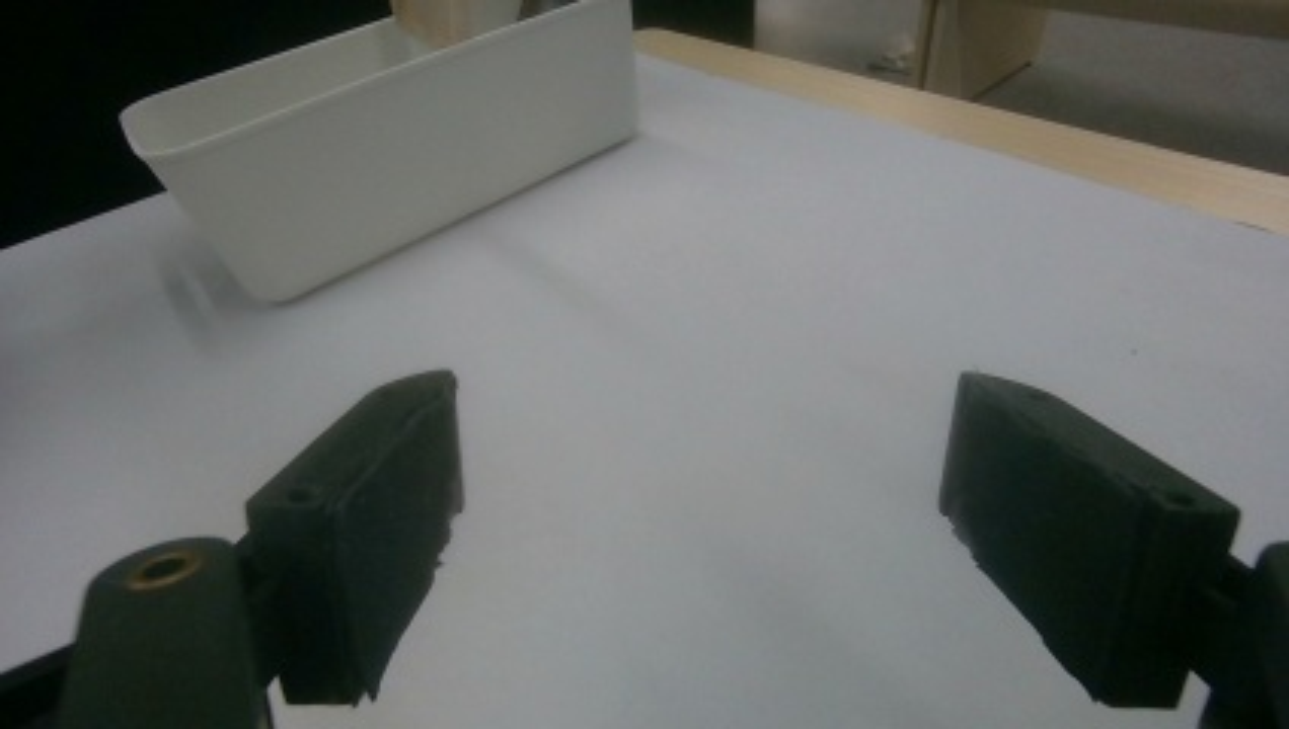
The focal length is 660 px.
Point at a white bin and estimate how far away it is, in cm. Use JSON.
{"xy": [396, 144], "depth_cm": 34.6}
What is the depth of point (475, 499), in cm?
24.8
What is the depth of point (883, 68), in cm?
211.8
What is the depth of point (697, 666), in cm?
19.3
